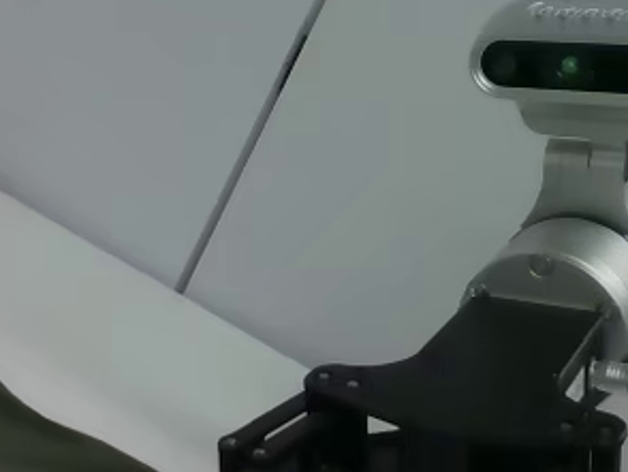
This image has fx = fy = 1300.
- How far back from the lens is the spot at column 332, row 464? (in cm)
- 40.2 centimetres.
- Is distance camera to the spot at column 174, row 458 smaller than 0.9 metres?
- Yes.
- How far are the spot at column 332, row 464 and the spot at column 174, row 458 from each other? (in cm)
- 25.8 centimetres.
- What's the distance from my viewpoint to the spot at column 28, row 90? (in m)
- 0.967 metres.
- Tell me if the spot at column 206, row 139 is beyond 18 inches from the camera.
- Yes.
